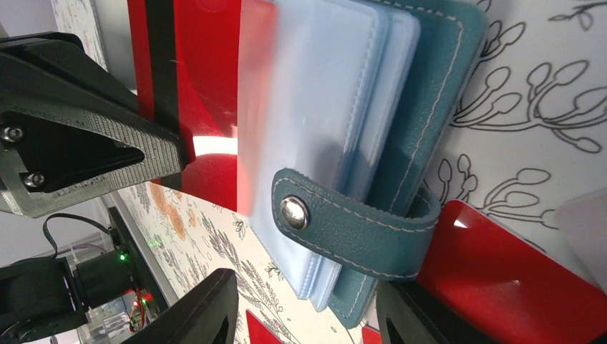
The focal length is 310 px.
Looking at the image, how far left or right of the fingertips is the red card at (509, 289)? 1.8 inches to the right
